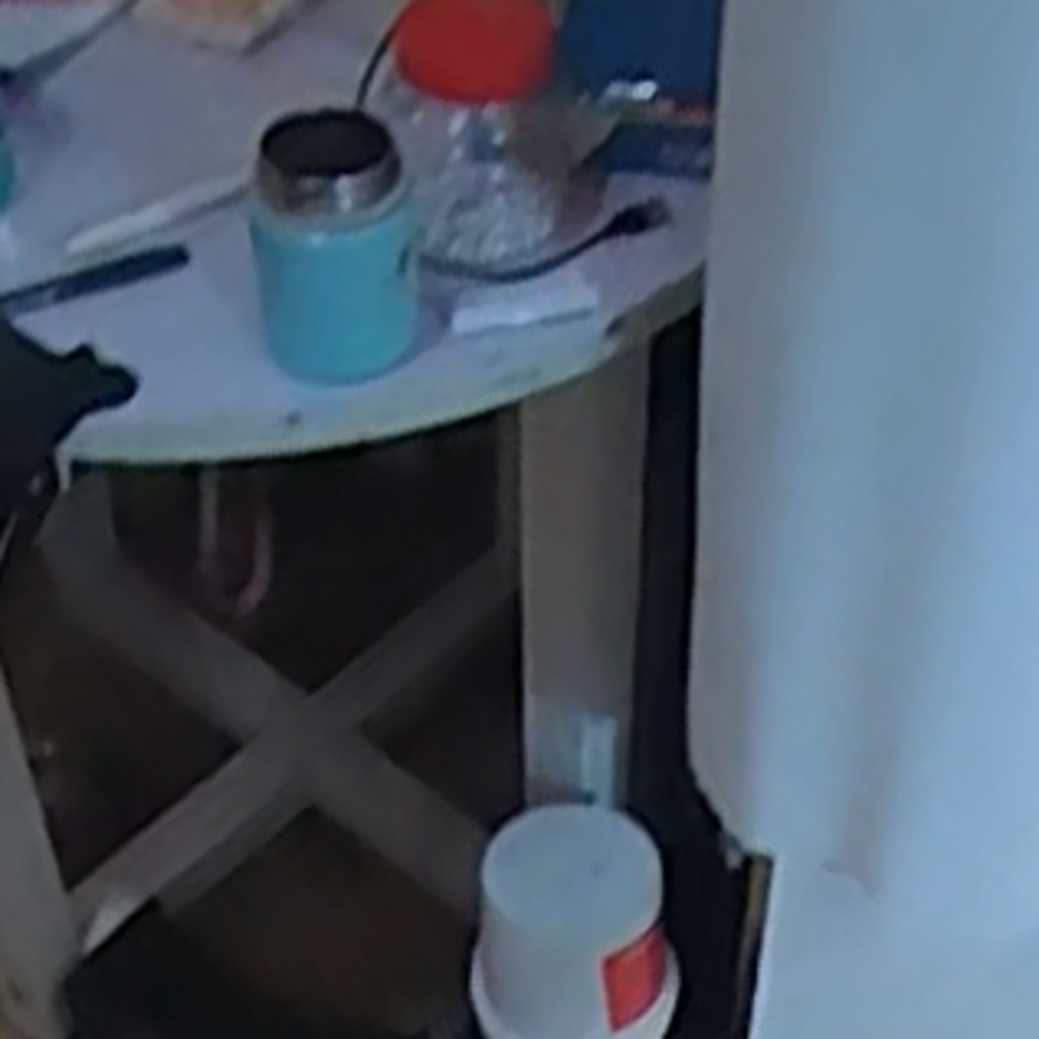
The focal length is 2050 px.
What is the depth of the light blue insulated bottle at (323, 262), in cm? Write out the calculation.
Edge pixels: (316, 108), (355, 382)
Actual size ≈ 12.1 cm
Apparent size = √((355 - 316)² + (382 - 108)²) = 277 px
Distance from the camera = focal length × actual size / apparent size = 2050 × 12.1 / 277 = 89.5 cm
